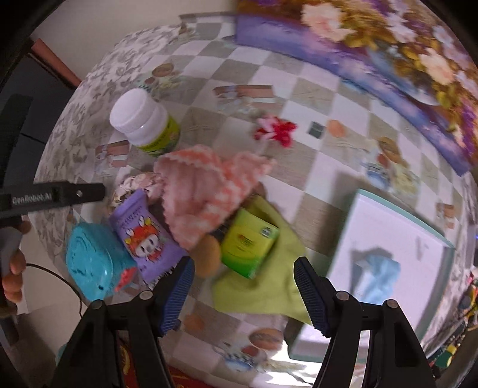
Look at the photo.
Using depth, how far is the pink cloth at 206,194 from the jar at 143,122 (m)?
0.104 meters

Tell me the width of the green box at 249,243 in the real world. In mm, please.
51 millimeters

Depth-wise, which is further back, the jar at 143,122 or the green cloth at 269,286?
the green cloth

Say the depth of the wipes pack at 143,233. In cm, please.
18.7 centimeters

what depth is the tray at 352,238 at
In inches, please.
8.1 inches

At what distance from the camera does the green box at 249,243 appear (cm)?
19.1 centimeters

